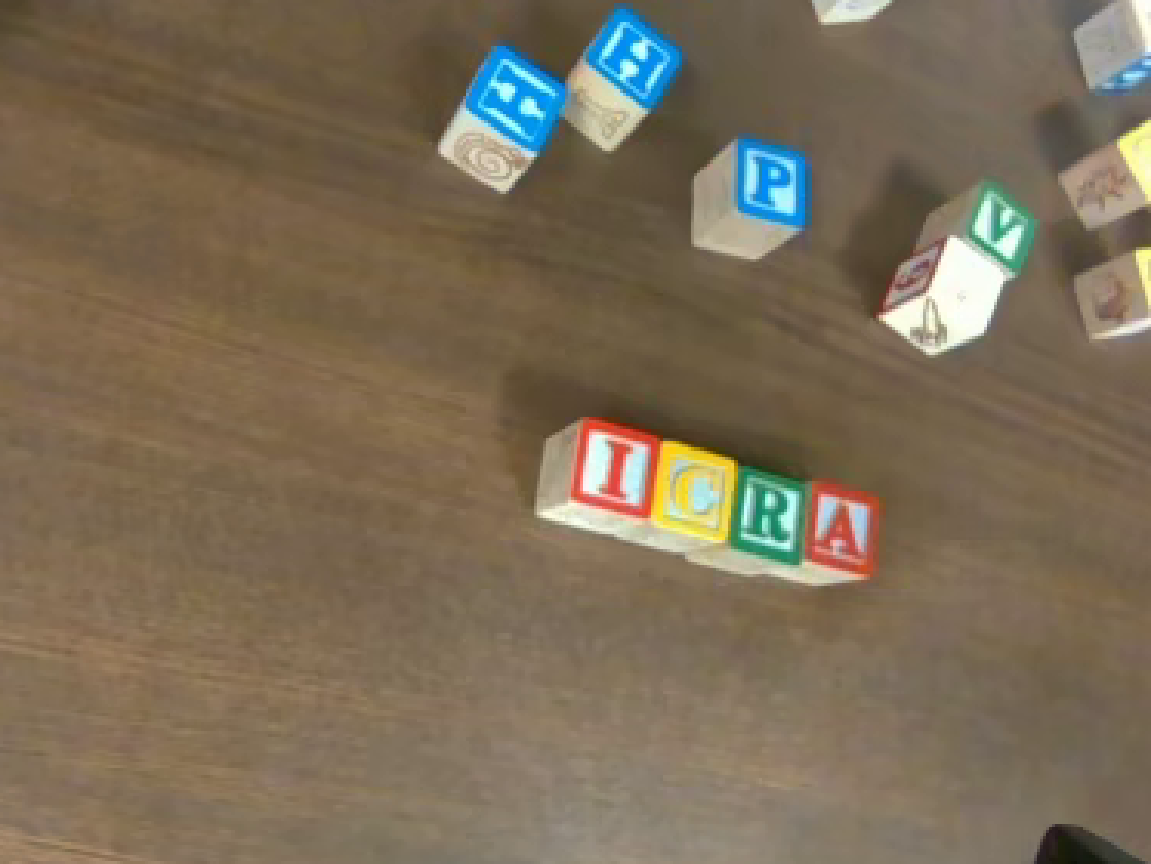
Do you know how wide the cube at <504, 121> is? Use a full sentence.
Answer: Edge to edge, the cube at <504, 121> spans 3 cm.
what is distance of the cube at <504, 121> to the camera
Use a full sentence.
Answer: The photo places the cube at <504, 121> at a depth of 33 cm.
